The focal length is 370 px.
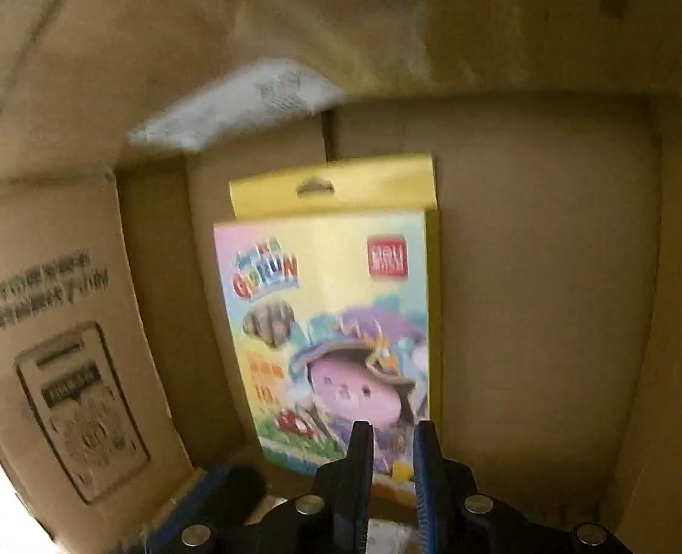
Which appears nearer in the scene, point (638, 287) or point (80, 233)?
point (638, 287)

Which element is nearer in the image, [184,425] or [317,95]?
[317,95]

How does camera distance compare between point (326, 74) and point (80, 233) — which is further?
point (80, 233)

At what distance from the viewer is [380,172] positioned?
0.168 meters

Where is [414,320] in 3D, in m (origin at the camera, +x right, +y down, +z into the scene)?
(0.034, 0.020, 0.171)

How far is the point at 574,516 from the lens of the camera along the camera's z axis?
150mm

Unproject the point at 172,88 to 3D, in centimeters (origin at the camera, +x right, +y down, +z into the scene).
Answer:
(-4.9, -5.4, 8.8)

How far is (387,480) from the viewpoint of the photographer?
20.3 centimetres

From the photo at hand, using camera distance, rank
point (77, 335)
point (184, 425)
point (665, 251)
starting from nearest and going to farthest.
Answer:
1. point (665, 251)
2. point (77, 335)
3. point (184, 425)

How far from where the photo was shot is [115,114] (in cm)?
9.7

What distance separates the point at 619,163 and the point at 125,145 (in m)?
0.206

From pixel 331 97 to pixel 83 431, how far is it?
203mm

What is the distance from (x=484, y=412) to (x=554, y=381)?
0.137 feet

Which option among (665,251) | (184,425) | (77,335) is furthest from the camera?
(184,425)

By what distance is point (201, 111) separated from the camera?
0.358 ft

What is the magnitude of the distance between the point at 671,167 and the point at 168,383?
0.956 ft

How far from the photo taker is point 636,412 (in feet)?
0.432

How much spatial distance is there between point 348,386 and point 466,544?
0.133 meters

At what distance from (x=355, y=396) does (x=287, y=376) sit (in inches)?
1.75

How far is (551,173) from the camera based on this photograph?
0.452 feet

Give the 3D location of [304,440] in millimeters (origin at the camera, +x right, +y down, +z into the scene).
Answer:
(-26, 104, 226)

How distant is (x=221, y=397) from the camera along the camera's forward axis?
0.256m

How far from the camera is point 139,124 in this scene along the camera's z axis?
11.0 cm
